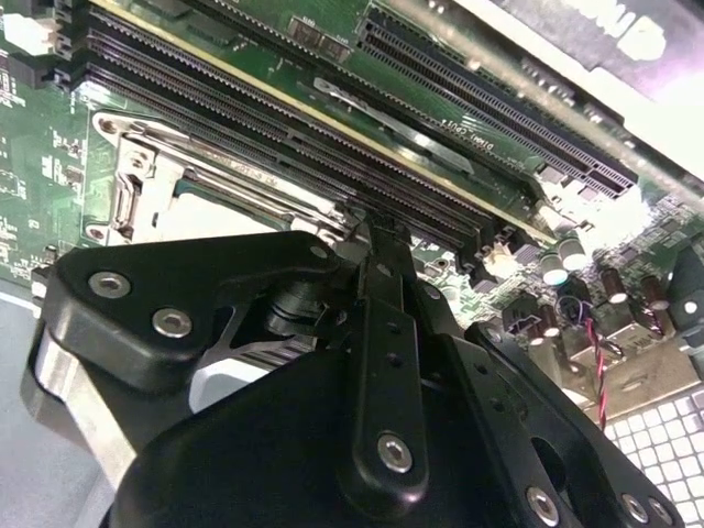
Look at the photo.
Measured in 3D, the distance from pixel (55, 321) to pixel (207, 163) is 3 inches.
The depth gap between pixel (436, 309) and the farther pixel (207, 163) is 1 inch.
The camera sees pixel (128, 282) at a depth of 3 inches.
